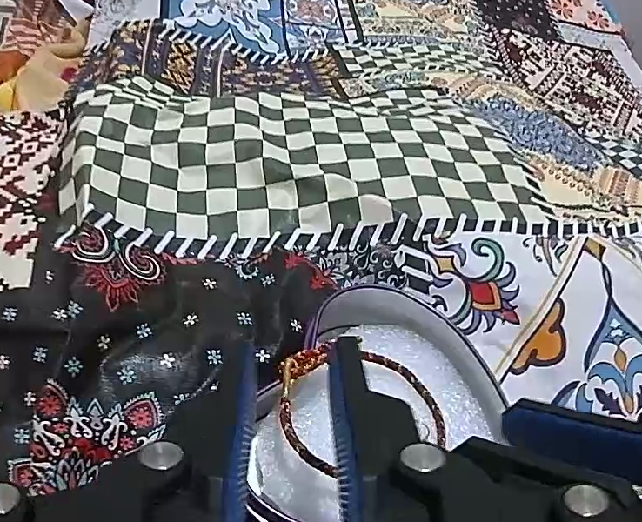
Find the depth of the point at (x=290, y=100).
Depth: 318 millimeters.
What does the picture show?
Black and blue gripper jaws are around a red and gold braided band in an open, white-lined round container, on a patchwork-patterned cloth.
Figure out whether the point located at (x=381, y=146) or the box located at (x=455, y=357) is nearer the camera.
The box is closest.
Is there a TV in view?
No, there is no TV in view.
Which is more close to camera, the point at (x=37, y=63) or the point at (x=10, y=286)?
Looks like the point at (x=10, y=286).
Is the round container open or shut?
Open
